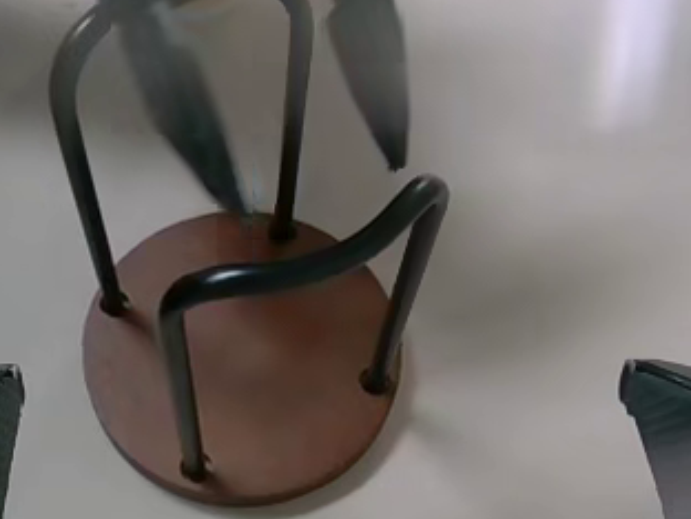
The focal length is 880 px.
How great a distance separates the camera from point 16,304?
0.287 meters

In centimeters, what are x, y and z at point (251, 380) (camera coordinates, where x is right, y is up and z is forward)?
(-3.0, -3.9, 27.7)

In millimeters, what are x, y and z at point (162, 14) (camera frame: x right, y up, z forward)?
(-47, 63, 226)

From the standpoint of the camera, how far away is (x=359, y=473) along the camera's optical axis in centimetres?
27.4

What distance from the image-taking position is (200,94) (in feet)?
0.777

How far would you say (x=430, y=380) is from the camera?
294 millimetres

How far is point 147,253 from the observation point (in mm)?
297

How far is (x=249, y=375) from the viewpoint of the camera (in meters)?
0.278

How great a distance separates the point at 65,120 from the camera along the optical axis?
20.3 cm

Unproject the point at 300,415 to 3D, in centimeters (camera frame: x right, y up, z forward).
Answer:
(-1.4, -4.9, 27.4)

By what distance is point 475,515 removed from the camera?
0.895 feet

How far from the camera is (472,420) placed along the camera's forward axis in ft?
0.947
